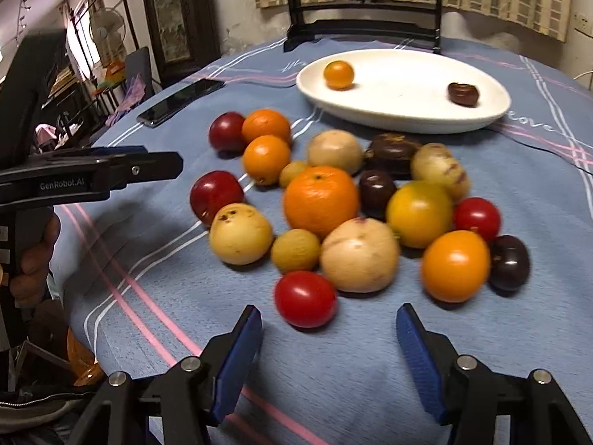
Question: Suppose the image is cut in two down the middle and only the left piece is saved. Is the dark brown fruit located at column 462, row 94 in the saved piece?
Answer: No.

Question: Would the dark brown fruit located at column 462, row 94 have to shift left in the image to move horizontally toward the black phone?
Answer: Yes.

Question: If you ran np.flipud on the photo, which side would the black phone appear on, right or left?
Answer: Left.

